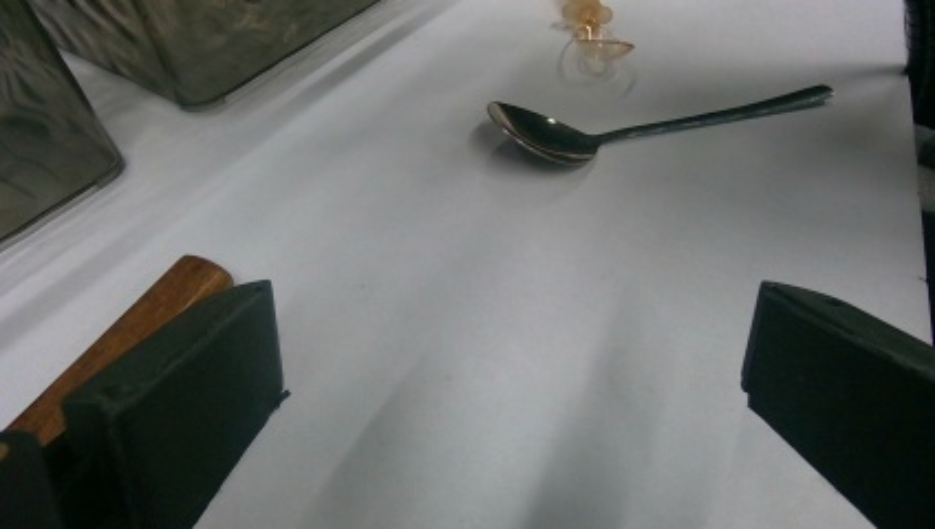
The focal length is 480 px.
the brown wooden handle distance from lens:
13.2 cm.
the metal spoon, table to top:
1.9 cm.
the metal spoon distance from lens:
18.2 cm.
